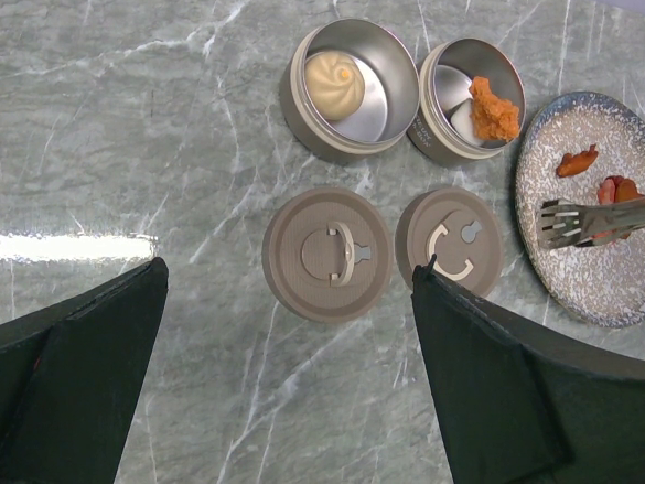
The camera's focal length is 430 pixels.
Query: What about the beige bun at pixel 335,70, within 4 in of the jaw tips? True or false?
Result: false
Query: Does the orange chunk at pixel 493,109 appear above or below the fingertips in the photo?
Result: above
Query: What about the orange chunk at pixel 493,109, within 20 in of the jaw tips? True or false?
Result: true
